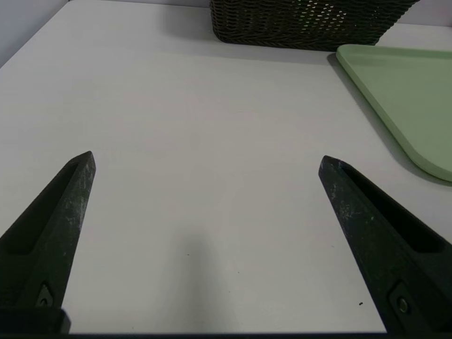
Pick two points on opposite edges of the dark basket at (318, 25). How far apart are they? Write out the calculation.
Actual size ≈ 24.1 cm
Edges: (212, 25), (391, 25)
Apparent size = 391 - 212 = 179 px
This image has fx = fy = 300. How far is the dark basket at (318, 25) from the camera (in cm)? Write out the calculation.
Distance from the camera = focal length × actual size / apparent size = 300 × 24.1 / 179 = 40.4 cm
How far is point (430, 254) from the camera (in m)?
0.074
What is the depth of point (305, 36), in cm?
42.4
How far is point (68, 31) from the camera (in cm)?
44.8
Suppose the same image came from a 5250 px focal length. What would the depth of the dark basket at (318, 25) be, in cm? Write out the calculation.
Distance from the camera = focal length × actual size / apparent size = 5250 × 24.1 / 179 = 706.8 cm
